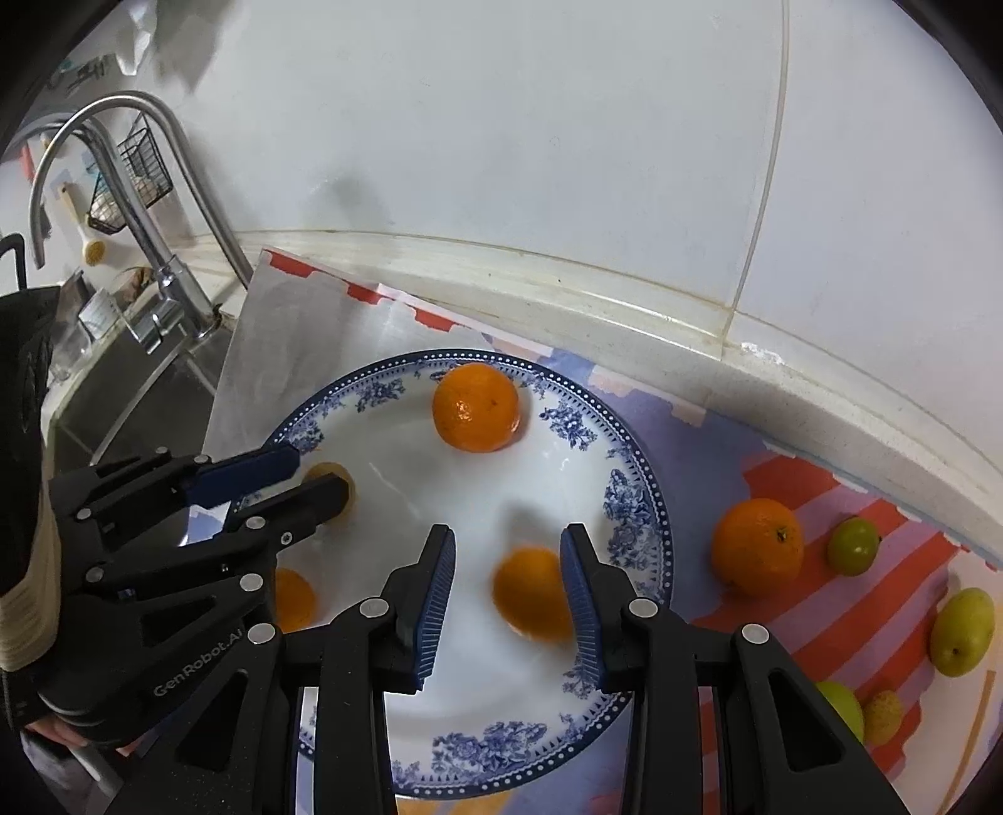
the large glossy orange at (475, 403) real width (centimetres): 3.9
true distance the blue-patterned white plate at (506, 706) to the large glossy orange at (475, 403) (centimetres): 12.6
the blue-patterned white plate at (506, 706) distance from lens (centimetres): 11.9
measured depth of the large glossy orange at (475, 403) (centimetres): 16.6
